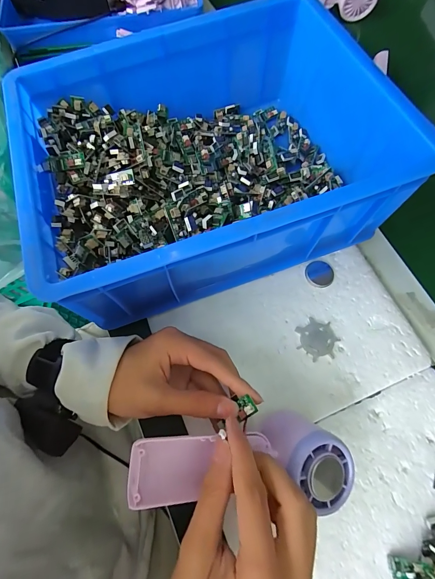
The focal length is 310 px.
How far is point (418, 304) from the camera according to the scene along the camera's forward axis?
356mm

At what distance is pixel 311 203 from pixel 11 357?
0.29m

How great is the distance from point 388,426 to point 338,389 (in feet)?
0.17

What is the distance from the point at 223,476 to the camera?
215mm

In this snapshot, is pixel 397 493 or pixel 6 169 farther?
pixel 6 169

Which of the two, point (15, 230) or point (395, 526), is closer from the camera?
point (395, 526)

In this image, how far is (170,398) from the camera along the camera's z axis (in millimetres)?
245

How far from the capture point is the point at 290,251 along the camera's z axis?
12.77 inches

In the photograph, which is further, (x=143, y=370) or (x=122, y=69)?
(x=122, y=69)

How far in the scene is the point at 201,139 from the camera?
1.194 feet

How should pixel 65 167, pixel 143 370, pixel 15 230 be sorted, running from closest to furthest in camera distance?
pixel 143 370 → pixel 65 167 → pixel 15 230

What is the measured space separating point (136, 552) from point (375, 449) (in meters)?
0.27

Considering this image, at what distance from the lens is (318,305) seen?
339 mm

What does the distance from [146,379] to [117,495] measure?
214 millimetres

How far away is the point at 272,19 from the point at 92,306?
353 mm

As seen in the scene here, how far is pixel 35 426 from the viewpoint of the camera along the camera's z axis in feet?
0.89

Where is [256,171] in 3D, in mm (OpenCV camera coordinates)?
(43, -138, 345)

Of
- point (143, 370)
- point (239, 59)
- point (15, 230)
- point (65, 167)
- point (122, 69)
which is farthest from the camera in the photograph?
point (15, 230)

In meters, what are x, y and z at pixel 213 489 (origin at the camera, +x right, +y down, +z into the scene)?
(-0.004, 0.129, 0.213)

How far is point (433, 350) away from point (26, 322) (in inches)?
16.35

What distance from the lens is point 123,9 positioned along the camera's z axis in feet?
1.38

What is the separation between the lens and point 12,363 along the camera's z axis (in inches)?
10.93

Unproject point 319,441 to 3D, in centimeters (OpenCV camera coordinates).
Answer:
(7.5, 11.2, 24.7)
